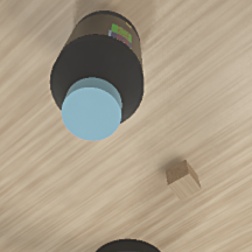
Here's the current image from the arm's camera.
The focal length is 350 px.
Depth-wise, which is further back, the bottle seen at (98,76) or the block seen at (182,180)?
The block.
Which sits closer to the camera, point (70,60) or point (71,164), in this frame?
Point (70,60).
Of point (117,8) and point (100,77), which one is farther from the camera?
Point (117,8).
Could you estimate how far point (57,88) is from the camera, in cm?
19.7 centimetres.
